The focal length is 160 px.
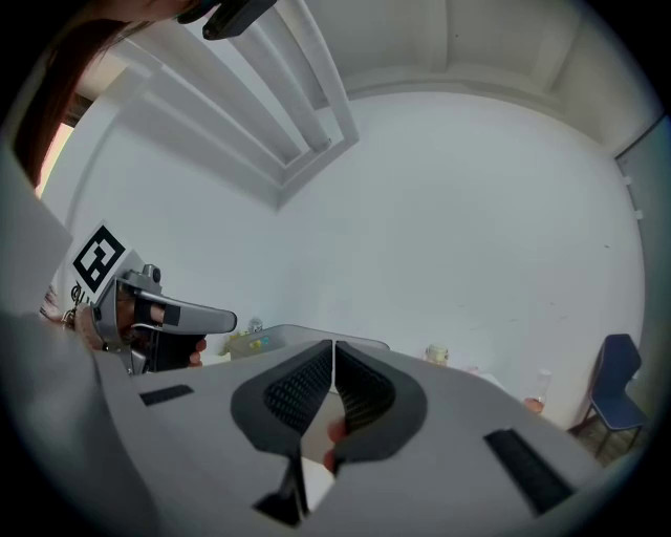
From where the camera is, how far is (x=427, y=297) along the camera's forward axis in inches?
24.14

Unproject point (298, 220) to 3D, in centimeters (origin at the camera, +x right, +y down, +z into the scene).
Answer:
(-22.1, -26.1, 87.8)

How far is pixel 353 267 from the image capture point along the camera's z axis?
737mm

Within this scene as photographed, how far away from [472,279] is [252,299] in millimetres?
1058

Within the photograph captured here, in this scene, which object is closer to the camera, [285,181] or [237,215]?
[237,215]

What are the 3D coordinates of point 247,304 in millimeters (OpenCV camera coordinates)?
(-461, 201, 749)

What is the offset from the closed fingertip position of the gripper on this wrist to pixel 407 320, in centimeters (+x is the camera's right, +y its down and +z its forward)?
(31.1, 18.1, 52.3)

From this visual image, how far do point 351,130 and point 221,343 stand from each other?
50.62 inches

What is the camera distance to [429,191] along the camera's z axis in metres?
0.653

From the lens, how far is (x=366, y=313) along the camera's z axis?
693mm

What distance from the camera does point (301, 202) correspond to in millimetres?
887

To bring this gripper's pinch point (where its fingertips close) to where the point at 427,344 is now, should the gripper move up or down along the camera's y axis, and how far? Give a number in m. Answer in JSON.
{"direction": "down", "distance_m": 0.284}

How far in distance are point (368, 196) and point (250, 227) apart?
63.7cm

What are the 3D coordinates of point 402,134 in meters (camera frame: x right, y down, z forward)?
(0.379, -0.762, 0.724)

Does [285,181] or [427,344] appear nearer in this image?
[427,344]

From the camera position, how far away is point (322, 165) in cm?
87.2

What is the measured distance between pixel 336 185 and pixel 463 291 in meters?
0.818

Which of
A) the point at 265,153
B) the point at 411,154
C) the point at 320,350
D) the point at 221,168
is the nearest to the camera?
the point at 320,350

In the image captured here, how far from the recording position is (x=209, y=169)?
0.520 meters

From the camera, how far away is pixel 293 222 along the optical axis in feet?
2.917

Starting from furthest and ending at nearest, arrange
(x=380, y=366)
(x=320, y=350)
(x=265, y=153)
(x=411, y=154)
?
(x=265, y=153) > (x=411, y=154) > (x=320, y=350) > (x=380, y=366)

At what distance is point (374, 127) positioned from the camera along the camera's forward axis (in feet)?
2.585

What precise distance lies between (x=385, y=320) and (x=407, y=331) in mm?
108

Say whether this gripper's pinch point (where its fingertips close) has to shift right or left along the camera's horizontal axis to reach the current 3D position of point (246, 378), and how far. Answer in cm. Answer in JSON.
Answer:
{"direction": "left", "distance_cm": 3.4}

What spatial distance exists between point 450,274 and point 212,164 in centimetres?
115.3

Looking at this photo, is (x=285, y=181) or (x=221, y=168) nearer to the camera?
(x=221, y=168)

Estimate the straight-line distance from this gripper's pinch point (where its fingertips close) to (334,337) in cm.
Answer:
39.6
